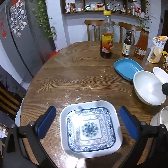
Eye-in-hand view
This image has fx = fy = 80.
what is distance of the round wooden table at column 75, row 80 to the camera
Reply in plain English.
The camera is 0.307 metres from the round wooden table at column 75, row 80.
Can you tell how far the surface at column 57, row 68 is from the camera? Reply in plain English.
Roughly 0.371 metres.
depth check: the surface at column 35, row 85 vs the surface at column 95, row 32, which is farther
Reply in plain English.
Farther: the surface at column 95, row 32
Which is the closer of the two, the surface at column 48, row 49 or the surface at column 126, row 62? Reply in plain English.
I'd say the surface at column 126, row 62.
